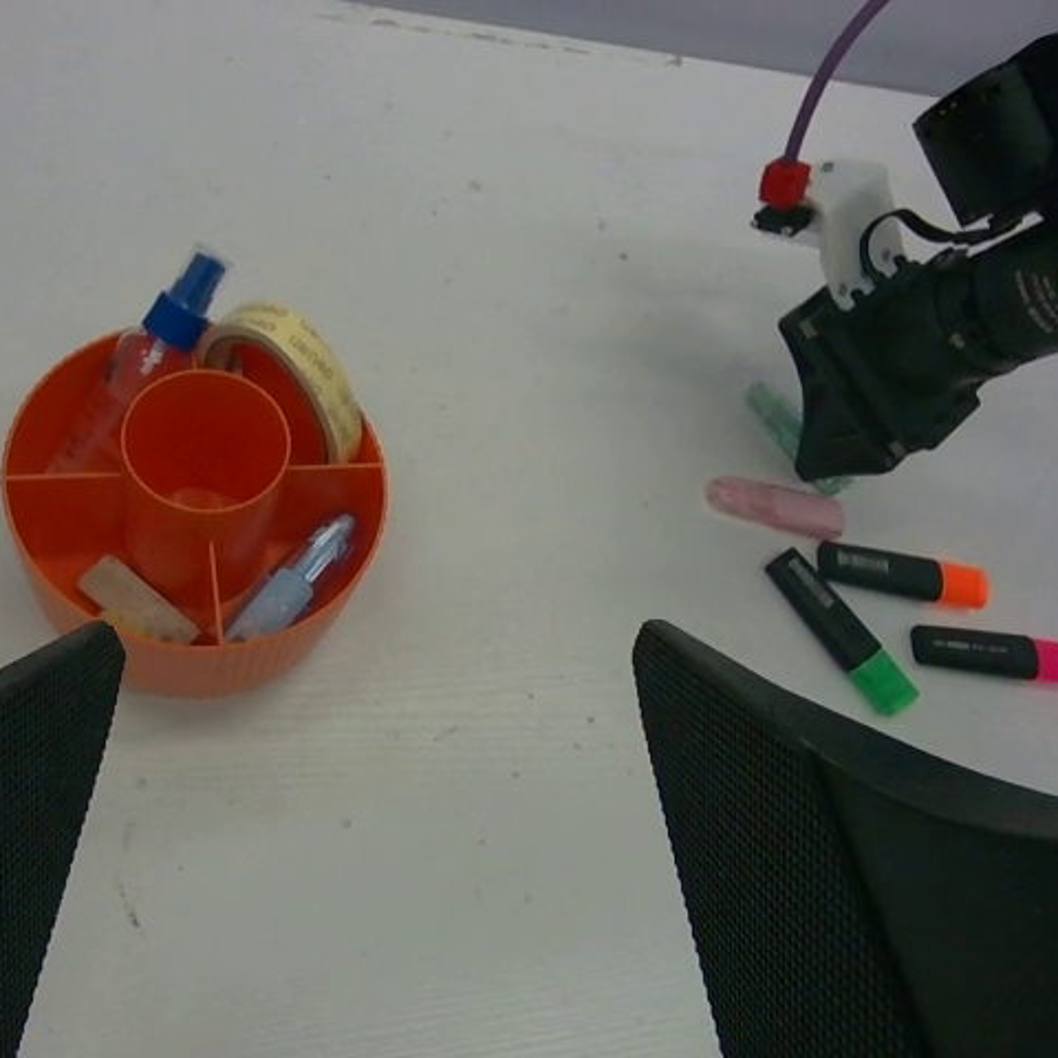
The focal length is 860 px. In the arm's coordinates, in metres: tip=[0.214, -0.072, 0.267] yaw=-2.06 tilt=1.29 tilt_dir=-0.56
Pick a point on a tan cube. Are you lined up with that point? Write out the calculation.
Tan cube: at (133, 596)
Where the gripper would land if lowered straight down: (262, 835)
Error right in the image ≈ -0.063 m
Error up in the image ≈ 0.091 m
Image right, in the arm's axes = (cos(yaw), sin(yaw)) = (cos(-2.06), sin(-2.06)) = (-0.470, -0.883)
Image up, in the arm's axes = (-sin(yaw), cos(yaw)) = (0.883, -0.470)
Move = error right × image right + error up × image up = -0.063 × (-0.470, -0.883) + 0.091 × (0.883, -0.470) = (0.110, 0.013) m
Goal = tip + move = (0.214, -0.072) + (0.110, 0.013) = (0.324, -0.059) m
Length of the move = √(0.110² + 0.013²) = 0.111 m
Lined up (within 0.02 m)? 0.111 ≥ 0.02, so no
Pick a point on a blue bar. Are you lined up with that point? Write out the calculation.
Blue bar: at (296, 574)
Where the gripper would land if lowered straight down: (262, 835)
Error right in the image ≈ 0.005 m
Error up in the image ≈ 0.102 m
Image right, in the arm's axes = (cos(yaw), sin(yaw)) = (cos(-2.06), sin(-2.06)) = (-0.470, -0.883)
Image up, in the arm's axes = (-sin(yaw), cos(yaw)) = (0.883, -0.470)
Move = error right × image right + error up × image up = 0.005 × (-0.470, -0.883) + 0.102 × (0.883, -0.470) = (0.088, -0.052) m
Goal = tip + move = (0.214, -0.072) + (0.088, -0.052) = (0.302, -0.124) m
Length of the move = √(0.088² + (-0.052)²) = 0.102 m
Lined up (within 0.02 m)? 0.102 ≥ 0.02, so no
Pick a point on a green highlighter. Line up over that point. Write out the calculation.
Green highlighter: at (838, 631)
Where the gripper would land if lowered straight down: (262, 835)
Error right in the image ≈ 0.311 m
Error up in the image ≈ 0.111 m
Image right, in the arm's axes = (cos(yaw), sin(yaw)) = (cos(-2.06), sin(-2.06)) = (-0.470, -0.883)
Image up, in the arm's axes = (-sin(yaw), cos(yaw)) = (0.883, -0.470)
Move = error right × image right + error up × image up = 0.311 × (-0.470, -0.883) + 0.111 × (0.883, -0.470) = (-0.048, -0.327) m
Goal = tip + move = (0.214, -0.072) + (-0.048, -0.327) = (0.166, -0.399) m
Length of the move = √((-0.048)² + (-0.327)²) = 0.331 m
Already lined up (within 0.02 m)? 0.331 ≥ 0.02, so no
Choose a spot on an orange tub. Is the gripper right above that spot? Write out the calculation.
Orange tub: at (192, 651)
Where the gripper would land if lowered straight down: (262, 835)
Error right in the image ≈ -0.035 m
Error up in the image ≈ 0.055 m
Image right, in the arm's axes = (cos(yaw), sin(yaw)) = (cos(-2.06), sin(-2.06)) = (-0.470, -0.883)
Image up, in the arm's axes = (-sin(yaw), cos(yaw)) = (0.883, -0.470)
Move = error right × image right + error up × image up = -0.035 × (-0.470, -0.883) + 0.055 × (0.883, -0.470) = (0.065, 0.005) m
Goal = tip + move = (0.214, -0.072) + (0.065, 0.005) = (0.279, -0.067) m
Length of the move = √(0.065² + 0.005²) = 0.065 m
Lined up (within 0.02 m)? 0.065 ≥ 0.02, so no
